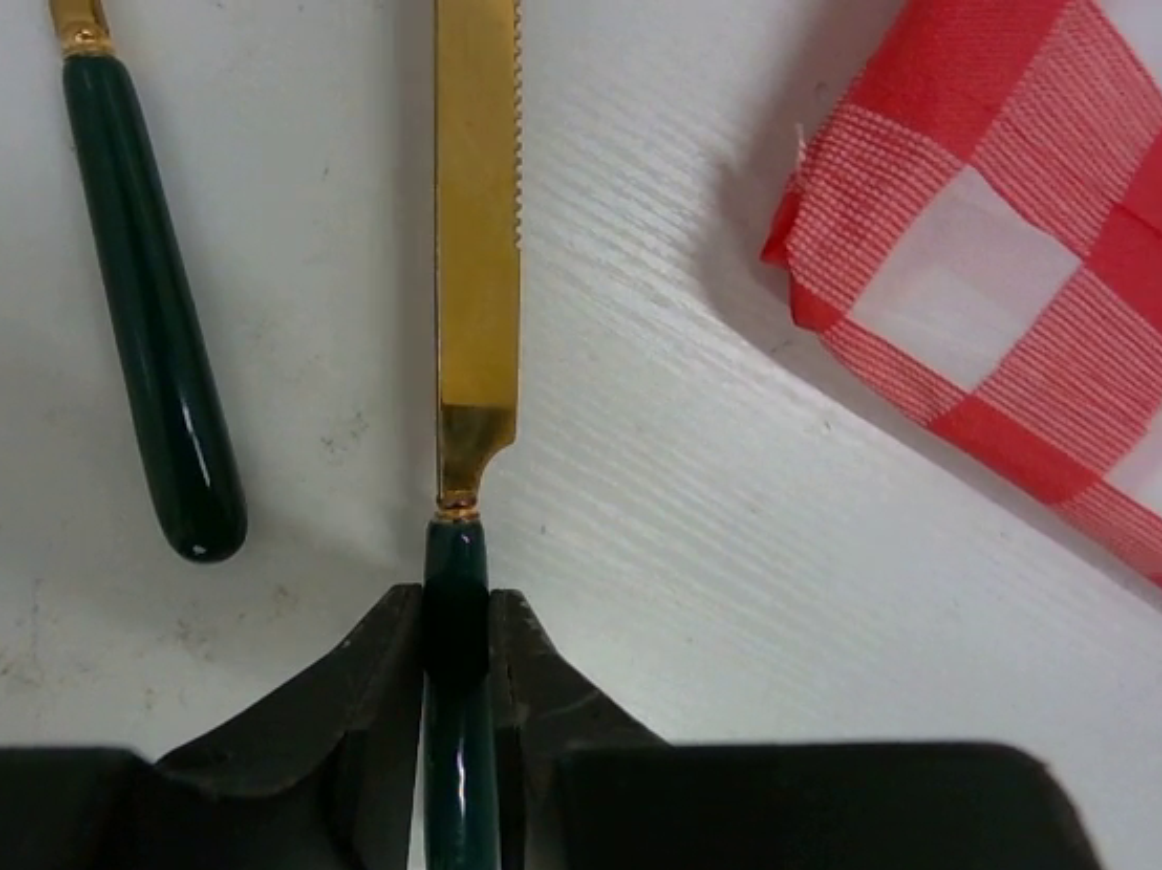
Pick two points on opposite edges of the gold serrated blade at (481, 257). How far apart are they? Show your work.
True size ~ 1.3 cm
Opposite edges: (437, 257), (519, 257)
Size in pixels = 519 - 437 = 82 px
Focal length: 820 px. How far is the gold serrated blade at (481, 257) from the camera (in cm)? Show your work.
Depth = focal length * true size / size in pixels = 820 * 1.3 / 82 = 13.0 cm
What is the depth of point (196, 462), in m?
0.137
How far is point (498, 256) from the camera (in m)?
0.128
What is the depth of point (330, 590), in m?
0.156
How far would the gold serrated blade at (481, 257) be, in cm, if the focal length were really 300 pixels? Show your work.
Depth = focal length * true size / size in pixels = 300 * 1.3 / 82 = 4.8 cm
